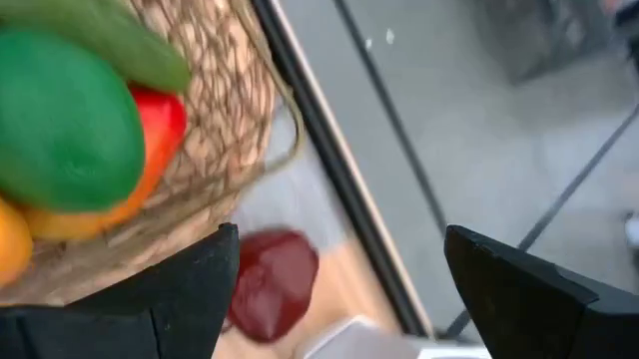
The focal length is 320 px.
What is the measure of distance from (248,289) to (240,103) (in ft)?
0.543

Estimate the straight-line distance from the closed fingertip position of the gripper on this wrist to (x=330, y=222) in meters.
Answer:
0.230

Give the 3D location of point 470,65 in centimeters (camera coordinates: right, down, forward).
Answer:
(101.4, -77.0, 212.3)

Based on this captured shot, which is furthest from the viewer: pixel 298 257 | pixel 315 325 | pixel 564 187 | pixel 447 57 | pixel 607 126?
pixel 607 126

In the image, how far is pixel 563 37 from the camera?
2.263 m

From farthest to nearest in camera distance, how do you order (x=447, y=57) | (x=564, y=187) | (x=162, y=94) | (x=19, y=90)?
(x=564, y=187), (x=447, y=57), (x=162, y=94), (x=19, y=90)

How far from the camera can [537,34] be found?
8.028 feet

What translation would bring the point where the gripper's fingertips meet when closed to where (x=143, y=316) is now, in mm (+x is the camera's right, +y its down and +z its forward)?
(-40, 5, -54)

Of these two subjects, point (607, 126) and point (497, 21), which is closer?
point (497, 21)

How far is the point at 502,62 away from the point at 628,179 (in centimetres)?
209.1

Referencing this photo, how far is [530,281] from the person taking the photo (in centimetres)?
7.0

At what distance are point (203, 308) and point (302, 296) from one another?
0.178m

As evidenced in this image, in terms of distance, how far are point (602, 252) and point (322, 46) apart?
287.0 cm

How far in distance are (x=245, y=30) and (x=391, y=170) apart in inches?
54.89

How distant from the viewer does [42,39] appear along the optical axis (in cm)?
13.8

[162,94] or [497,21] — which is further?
[497,21]

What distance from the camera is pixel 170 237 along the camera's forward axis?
25.1 cm

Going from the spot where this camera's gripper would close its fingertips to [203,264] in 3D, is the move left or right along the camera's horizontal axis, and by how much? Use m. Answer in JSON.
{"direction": "left", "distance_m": 0.038}

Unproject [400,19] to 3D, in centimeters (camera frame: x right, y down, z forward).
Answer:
(47.6, -92.5, 183.1)

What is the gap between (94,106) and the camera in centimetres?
13.8

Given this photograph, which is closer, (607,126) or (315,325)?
(315,325)

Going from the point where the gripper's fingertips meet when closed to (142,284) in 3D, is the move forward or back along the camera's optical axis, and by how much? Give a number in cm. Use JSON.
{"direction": "back", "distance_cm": 4.5}

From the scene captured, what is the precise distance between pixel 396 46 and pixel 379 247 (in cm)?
170.1

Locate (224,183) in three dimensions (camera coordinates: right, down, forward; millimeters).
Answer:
(-81, 2, 280)

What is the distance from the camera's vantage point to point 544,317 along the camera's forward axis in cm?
6.7

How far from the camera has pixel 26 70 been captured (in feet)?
0.421

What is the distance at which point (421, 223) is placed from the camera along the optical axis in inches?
66.06
